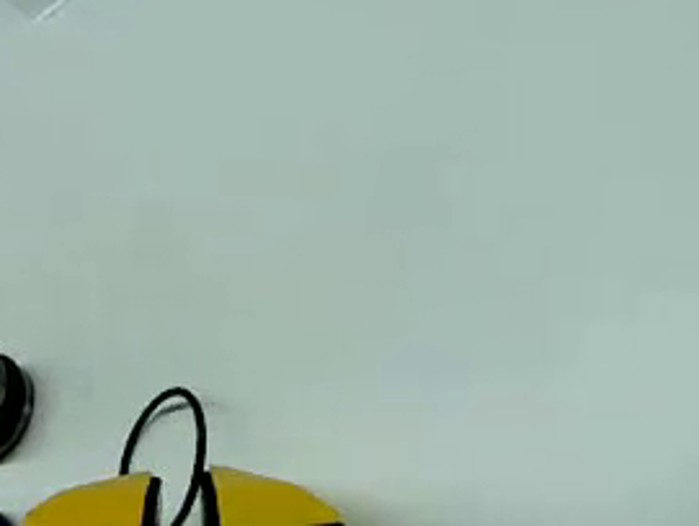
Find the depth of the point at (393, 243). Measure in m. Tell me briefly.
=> 0.155 m from the camera.
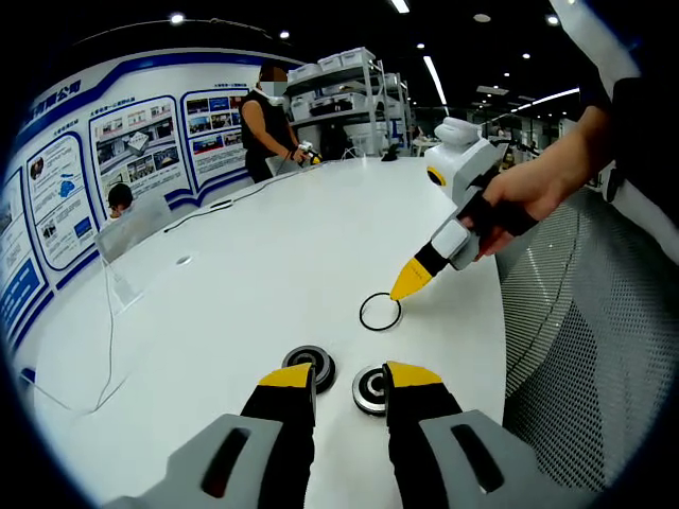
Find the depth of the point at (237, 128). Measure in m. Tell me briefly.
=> 2.035 m from the camera.
